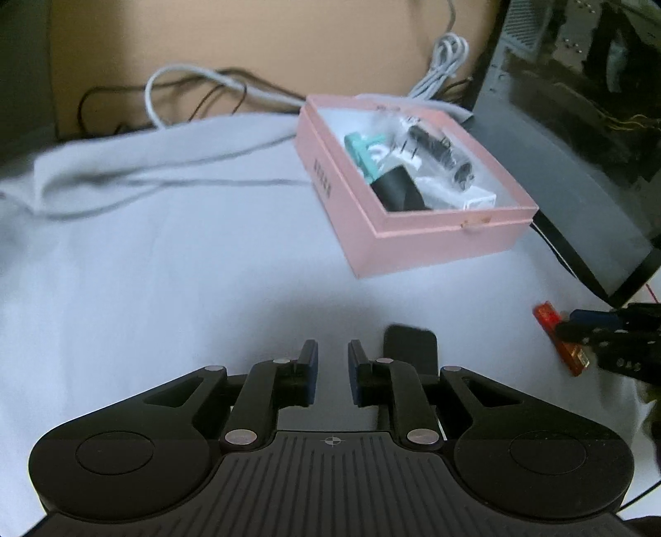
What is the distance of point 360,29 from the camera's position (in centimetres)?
33.0

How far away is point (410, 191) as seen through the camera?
0.879ft

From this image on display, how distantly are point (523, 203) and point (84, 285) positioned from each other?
41.8 centimetres

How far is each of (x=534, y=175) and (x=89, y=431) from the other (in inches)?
17.81

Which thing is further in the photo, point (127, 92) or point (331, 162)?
point (127, 92)

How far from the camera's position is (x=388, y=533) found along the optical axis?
3.6 cm

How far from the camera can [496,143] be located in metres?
0.368

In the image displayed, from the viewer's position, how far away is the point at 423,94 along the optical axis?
40.6cm

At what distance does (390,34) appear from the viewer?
0.346m

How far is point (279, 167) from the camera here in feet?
1.034

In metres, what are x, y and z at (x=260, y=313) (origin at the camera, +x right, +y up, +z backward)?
(-0.049, -0.029, -0.210)

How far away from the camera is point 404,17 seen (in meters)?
0.326

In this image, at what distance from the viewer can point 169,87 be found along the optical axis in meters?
0.307

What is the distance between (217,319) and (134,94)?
0.327 metres

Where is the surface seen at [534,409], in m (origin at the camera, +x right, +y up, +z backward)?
(0.052, -0.035, -0.061)

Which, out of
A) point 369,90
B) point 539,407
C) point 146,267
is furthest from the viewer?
point 369,90

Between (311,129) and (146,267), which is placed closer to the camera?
(146,267)

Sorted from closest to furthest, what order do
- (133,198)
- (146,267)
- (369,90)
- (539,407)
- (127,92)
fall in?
(539,407) < (146,267) < (133,198) < (127,92) < (369,90)

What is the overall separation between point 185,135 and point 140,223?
0.106 m

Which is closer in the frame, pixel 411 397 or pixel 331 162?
pixel 411 397

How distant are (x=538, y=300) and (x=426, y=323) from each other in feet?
0.487

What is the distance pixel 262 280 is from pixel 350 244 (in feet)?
0.245

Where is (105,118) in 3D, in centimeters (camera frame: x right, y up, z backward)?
(-30.1, 20.5, -29.2)
